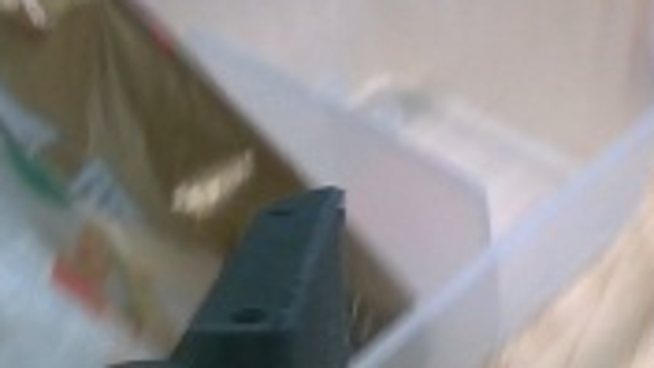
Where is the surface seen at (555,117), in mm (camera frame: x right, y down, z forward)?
(82, -24, 283)

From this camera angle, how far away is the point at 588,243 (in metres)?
0.240

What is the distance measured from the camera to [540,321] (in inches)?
9.17

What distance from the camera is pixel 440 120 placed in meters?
0.317

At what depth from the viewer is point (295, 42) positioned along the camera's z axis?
303 mm

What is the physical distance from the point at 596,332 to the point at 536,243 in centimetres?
4.2

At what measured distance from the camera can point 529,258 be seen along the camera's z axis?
8.12 inches

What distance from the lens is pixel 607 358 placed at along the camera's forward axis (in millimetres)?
218

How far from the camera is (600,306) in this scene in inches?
9.16

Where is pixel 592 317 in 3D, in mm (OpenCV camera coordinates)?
(79, 39, 230)

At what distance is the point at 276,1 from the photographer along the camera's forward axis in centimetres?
29.2

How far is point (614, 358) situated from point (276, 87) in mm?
127

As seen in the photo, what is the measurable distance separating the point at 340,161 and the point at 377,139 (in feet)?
0.079

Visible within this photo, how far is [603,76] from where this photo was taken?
0.255 m

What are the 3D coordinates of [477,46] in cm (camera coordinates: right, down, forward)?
(5.5, -5.0, 29.6)

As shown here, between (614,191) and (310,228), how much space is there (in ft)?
0.498
